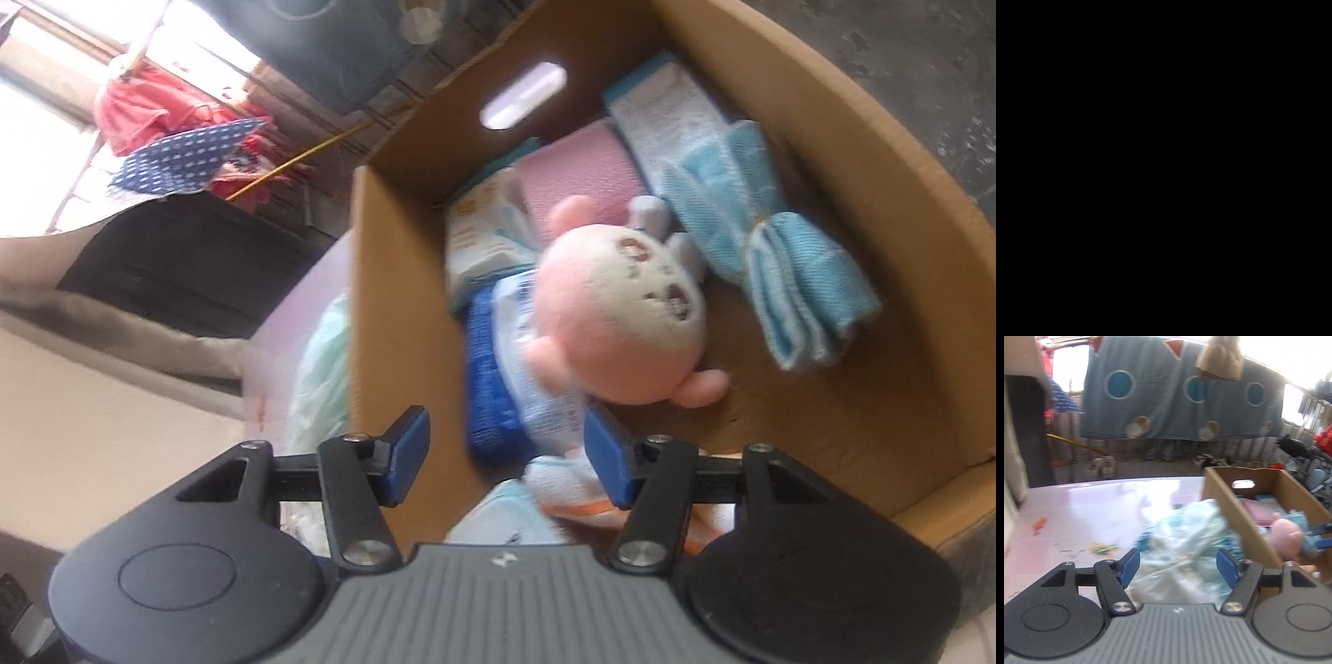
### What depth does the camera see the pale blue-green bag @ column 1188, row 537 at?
0.29 metres

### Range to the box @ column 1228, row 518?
0.37 metres

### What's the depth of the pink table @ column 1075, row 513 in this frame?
0.45 metres

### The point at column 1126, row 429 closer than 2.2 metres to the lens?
yes

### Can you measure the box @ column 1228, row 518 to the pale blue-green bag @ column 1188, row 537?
0.12 metres

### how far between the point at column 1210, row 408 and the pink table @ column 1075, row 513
1.34 metres

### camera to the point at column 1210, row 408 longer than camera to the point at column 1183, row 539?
yes

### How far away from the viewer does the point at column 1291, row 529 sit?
0.38 metres

